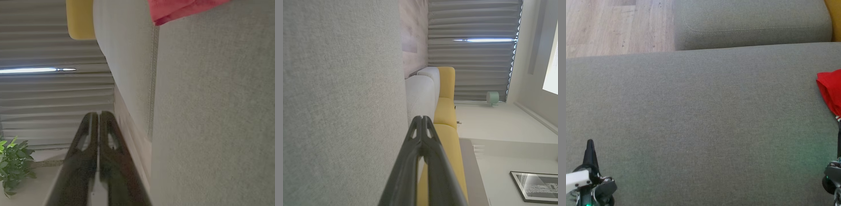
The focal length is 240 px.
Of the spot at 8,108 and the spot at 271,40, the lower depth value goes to the spot at 271,40.
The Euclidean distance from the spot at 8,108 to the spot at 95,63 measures 5.4 feet.
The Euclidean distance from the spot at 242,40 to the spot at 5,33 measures 12.6 feet.
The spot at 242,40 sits 0.6 feet from the camera.
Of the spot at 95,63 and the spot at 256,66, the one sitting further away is the spot at 95,63.
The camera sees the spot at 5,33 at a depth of 10.9 feet.
